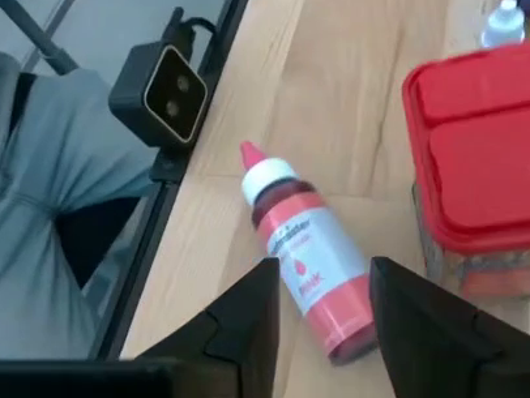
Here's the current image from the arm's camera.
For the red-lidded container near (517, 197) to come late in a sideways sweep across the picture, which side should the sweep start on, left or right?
Left
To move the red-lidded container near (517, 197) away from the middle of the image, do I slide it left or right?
Right
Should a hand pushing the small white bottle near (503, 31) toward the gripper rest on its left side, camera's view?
No
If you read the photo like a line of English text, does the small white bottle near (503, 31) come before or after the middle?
After
